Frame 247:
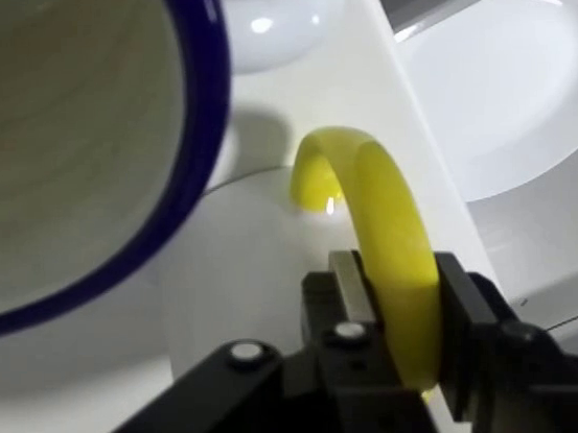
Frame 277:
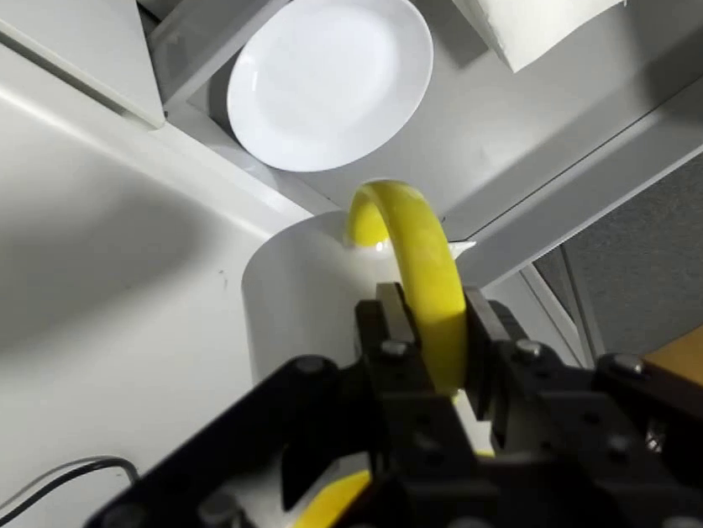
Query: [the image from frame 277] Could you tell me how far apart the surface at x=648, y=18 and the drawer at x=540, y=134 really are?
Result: 0.154 m
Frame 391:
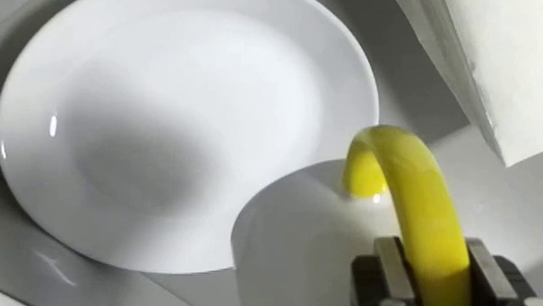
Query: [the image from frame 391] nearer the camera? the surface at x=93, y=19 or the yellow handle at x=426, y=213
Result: The yellow handle at x=426, y=213
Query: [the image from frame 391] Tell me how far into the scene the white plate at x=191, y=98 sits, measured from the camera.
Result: 0.314 m
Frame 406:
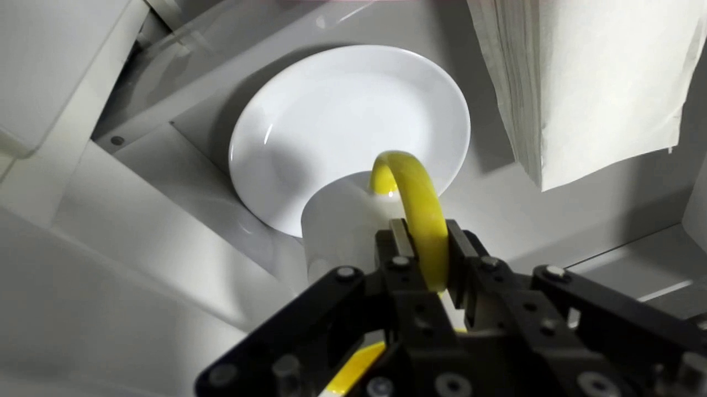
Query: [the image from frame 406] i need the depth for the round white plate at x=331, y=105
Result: 0.273 m
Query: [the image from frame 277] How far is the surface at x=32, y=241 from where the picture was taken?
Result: 0.280 m
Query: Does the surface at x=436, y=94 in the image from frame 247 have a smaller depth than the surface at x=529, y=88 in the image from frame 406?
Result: Nope
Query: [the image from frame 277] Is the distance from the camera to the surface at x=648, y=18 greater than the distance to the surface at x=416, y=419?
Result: Yep
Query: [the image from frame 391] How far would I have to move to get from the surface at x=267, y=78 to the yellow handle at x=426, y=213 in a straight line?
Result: 0.178 m
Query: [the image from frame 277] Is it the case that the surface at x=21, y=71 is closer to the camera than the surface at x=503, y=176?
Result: Yep
